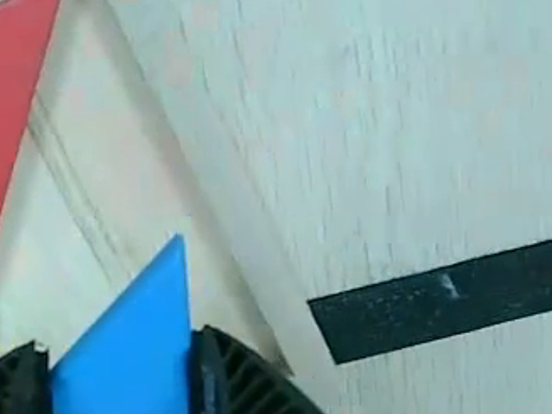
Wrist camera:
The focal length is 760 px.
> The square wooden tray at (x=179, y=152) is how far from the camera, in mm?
167 mm
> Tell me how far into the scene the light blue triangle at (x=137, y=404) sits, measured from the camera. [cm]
12.1 cm
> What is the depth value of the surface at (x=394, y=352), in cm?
19.4 cm
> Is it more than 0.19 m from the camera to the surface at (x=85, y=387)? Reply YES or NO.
NO
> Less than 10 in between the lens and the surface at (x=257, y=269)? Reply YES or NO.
YES
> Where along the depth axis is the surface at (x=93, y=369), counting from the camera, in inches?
4.7 in
